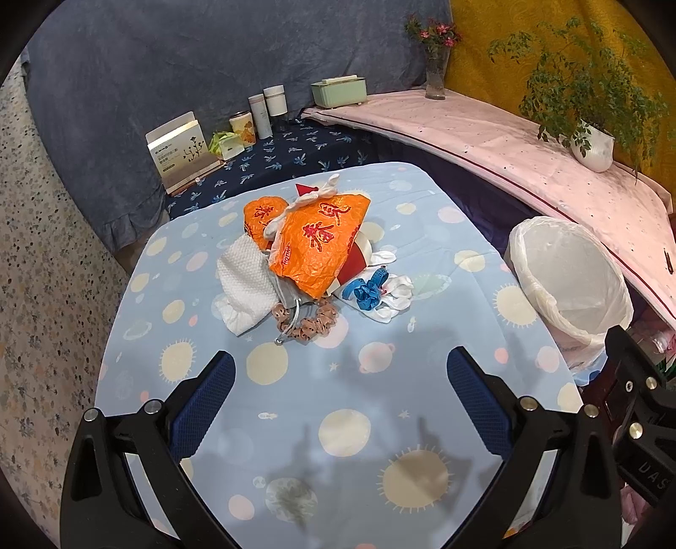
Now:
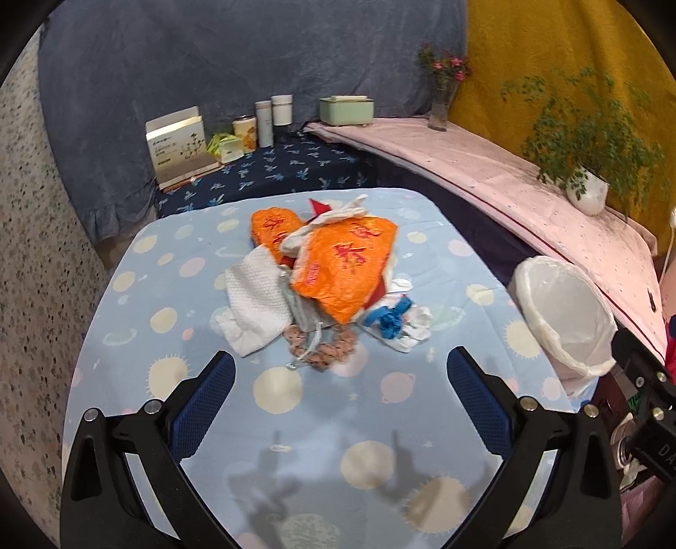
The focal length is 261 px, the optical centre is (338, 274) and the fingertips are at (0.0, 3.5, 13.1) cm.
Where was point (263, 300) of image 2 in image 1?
[251, 283]
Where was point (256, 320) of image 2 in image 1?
[246, 302]
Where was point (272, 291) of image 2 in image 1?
[257, 274]
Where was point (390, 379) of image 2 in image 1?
[369, 349]
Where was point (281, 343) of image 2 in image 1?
[271, 321]
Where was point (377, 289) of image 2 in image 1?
[349, 262]
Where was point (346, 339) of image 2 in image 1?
[325, 313]
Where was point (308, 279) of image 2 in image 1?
[283, 260]
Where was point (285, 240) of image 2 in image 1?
[267, 226]
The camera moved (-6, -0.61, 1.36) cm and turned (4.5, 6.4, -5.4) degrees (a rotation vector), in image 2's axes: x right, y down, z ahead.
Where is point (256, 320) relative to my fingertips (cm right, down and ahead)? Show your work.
Match in image 1: (246, 302)
Lens distortion: small
With the camera's turn undone = (246, 302) rotated by (-4.5, -6.4, 5.4) degrees = (207, 314)
Parallax in x = 207 - 256 = -49 px
Pixels from centre = 207 - 338 = -131 px
Depth = (focal length × move right - pixels from centre × move ahead) / parallax = (261 × (-6) - (-131) × 1.36) / (-49) = (-1566 - (-178.16)) / (-49) = -1387.84 / (-49) = 28.3 cm
Right of the camera ≈ -9.4 cm
Down from the camera ≈ 5.3 cm
From the fingertips = (right, down, depth) - fingertips = (-9.4, 5.3, 28.3) - (0.0, 3.5, 13.1) = (-9.4, 1.8, 15.2) cm
Is that point where the fingertips would close? no
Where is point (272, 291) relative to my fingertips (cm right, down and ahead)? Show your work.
Match in image 1: (257, 274)
Lens distortion: small
With the camera's turn undone = (257, 274) rotated by (-4.5, -6.4, 5.4) degrees = (223, 286)
Parallax in x = 223 - 272 = -49 px
Pixels from centre = 223 - 338 = -115 px
Depth = (focal length × move right - pixels from centre × move ahead) / parallax = (261 × (-6) - (-115) × 1.36) / (-49) = (-1566 - (-156.4)) / (-49) = -1409.6 / (-49) = 28.8 cm
Right of the camera ≈ -7.5 cm
Down from the camera ≈ 1.9 cm
From the fingertips = (right, down, depth) - fingertips = (-7.5, 1.9, 28.8) - (0.0, 3.5, 13.1) = (-7.5, -1.6, 15.7) cm
Is that point where the fingertips would close? no
